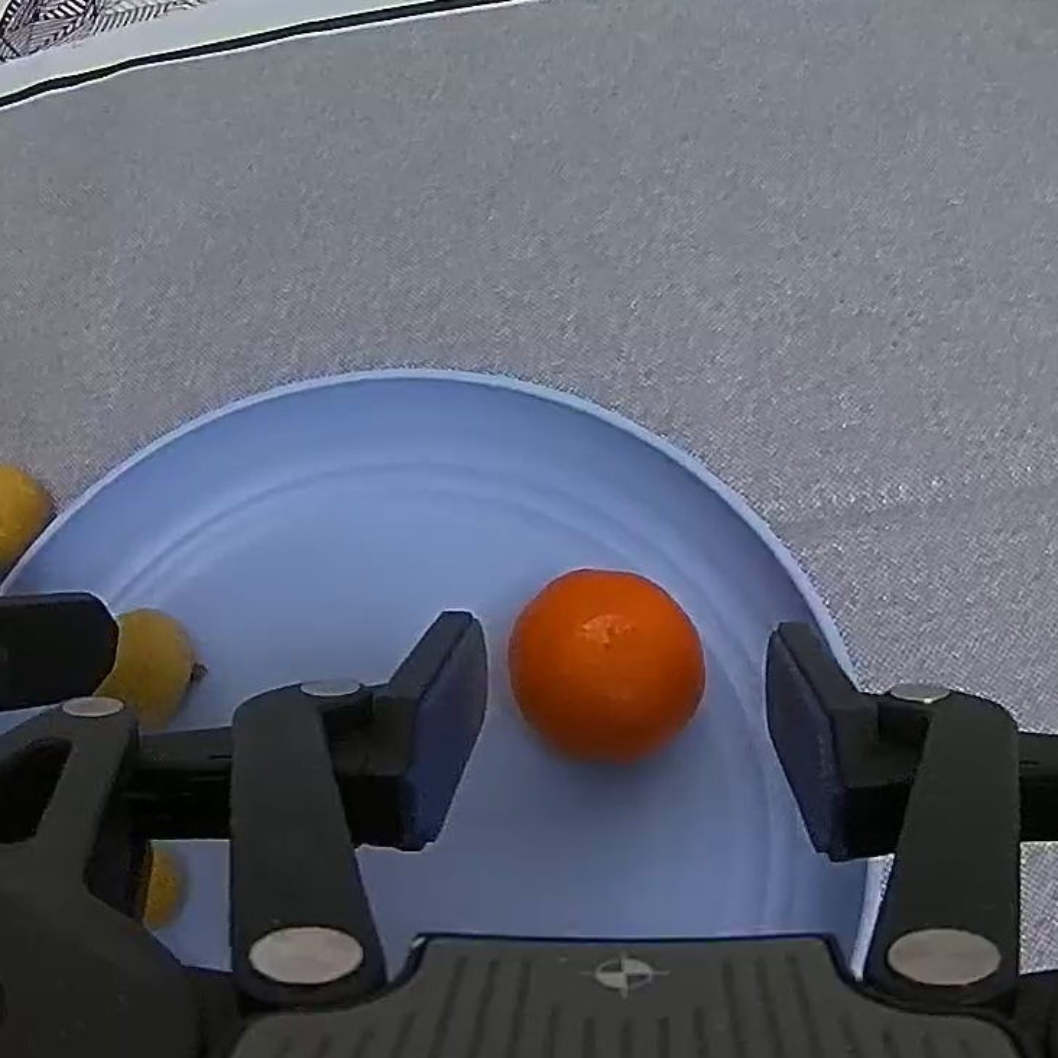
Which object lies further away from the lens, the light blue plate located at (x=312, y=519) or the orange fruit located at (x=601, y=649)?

The light blue plate

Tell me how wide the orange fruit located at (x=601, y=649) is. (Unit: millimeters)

38 mm

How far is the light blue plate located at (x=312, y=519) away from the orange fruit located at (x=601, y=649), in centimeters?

8.2 cm

